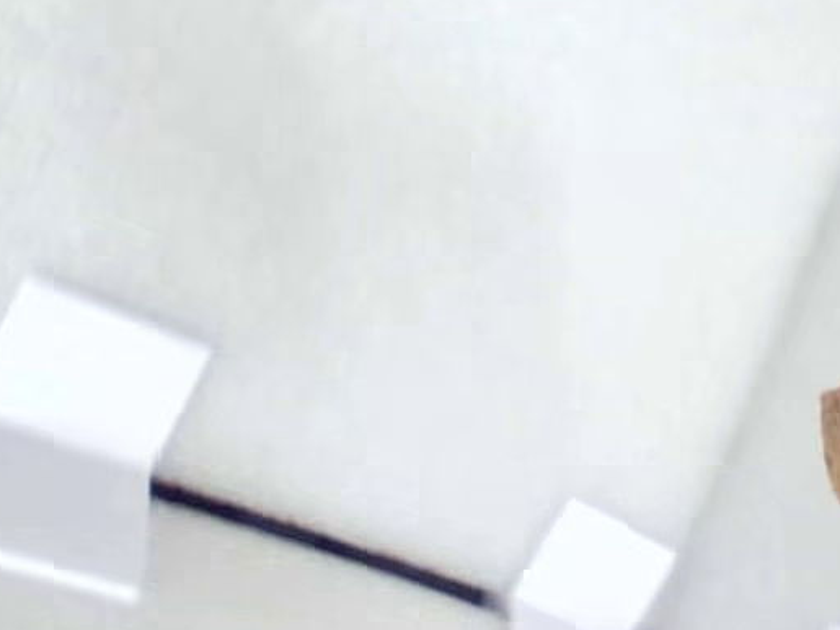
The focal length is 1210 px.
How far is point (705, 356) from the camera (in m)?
0.626
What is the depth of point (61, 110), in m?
0.441
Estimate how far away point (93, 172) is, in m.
0.452
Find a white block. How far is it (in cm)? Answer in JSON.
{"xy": [87, 376], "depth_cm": 47.0}
